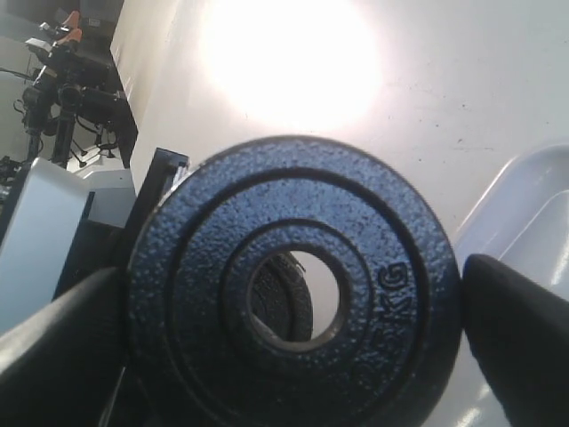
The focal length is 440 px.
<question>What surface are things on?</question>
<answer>A pale, shiny tabletop</answer>
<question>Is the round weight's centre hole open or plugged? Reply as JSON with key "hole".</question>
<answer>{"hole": "open"}</answer>
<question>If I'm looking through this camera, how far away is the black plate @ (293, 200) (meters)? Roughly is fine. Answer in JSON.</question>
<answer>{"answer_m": 0.09}</answer>
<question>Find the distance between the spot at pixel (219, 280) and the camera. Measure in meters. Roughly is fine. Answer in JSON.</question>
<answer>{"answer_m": 0.09}</answer>
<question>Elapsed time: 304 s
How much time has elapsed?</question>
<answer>The elapsed time is 304 s.</answer>
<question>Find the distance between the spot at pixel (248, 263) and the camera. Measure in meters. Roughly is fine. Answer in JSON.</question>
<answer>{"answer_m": 0.09}</answer>
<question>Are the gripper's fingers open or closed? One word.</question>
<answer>Open</answer>
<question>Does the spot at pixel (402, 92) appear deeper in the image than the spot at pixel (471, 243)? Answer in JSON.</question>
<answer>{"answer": true}</answer>
